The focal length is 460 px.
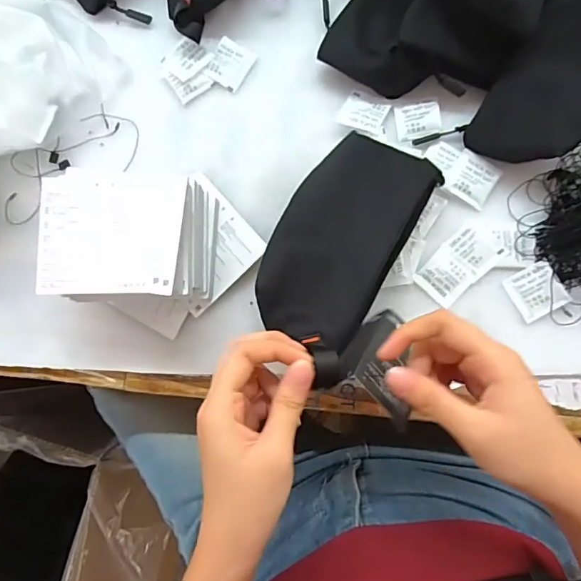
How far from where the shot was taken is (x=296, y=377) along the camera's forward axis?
280 millimetres

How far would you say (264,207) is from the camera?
41.6 cm

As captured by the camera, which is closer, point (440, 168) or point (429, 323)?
point (429, 323)

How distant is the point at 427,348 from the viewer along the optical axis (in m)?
0.29

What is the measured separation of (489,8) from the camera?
34.7cm

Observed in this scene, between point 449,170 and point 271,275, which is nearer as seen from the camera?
point 271,275

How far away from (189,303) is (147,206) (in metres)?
0.10

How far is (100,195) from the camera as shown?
0.36 metres

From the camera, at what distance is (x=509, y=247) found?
15.17 inches

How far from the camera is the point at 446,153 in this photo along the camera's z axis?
0.40 metres

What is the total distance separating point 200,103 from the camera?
44.2cm

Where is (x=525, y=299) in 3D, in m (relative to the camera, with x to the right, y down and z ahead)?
(0.196, 0.007, 0.381)

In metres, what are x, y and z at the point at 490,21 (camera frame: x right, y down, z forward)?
(0.155, -0.208, 0.354)

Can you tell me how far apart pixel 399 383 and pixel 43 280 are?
27.6cm

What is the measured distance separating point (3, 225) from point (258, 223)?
0.25 metres

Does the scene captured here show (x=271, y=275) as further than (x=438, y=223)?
No

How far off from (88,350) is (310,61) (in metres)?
0.34

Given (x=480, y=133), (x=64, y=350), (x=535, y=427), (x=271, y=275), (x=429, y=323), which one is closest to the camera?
(x=535, y=427)

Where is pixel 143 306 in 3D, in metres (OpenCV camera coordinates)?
(-0.133, 0.015, 0.418)

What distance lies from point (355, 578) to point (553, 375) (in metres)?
0.22

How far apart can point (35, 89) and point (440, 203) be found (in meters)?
0.38

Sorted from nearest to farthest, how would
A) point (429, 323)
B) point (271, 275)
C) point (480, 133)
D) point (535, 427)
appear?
1. point (535, 427)
2. point (429, 323)
3. point (271, 275)
4. point (480, 133)

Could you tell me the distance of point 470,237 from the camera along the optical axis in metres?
0.39
